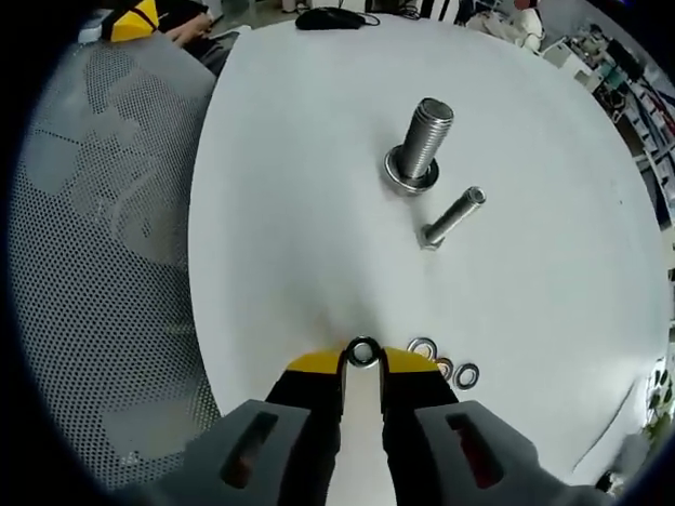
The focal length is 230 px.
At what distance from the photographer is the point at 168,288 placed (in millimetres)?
148

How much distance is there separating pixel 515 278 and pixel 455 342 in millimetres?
70

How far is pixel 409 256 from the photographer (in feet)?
0.46

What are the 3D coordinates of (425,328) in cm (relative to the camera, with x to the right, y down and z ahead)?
(5.4, 4.7, 12.8)

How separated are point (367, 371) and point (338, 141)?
0.16 meters

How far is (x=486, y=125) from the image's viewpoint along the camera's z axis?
170 mm

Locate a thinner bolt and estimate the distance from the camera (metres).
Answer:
(451,216), 0.103 metres

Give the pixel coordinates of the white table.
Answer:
(283, 208)

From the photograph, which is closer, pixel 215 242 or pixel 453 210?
pixel 453 210

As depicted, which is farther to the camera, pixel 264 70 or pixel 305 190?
pixel 264 70

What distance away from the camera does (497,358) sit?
120mm

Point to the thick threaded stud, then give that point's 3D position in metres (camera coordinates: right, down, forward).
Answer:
(421, 137), at (0.042, -0.059, 0.100)

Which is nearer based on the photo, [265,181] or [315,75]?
[265,181]

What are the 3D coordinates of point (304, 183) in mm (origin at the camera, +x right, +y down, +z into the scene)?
(-23, -49, 155)

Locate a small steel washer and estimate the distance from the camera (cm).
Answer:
[362, 353], 12.5 cm

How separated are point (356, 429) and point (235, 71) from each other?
1.271 ft

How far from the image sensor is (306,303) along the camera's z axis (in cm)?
13.5

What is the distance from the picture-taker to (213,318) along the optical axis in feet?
0.44

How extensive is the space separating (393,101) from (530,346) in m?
0.25

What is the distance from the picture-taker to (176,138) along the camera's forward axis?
0.579 ft

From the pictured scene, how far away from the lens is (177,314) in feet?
0.48
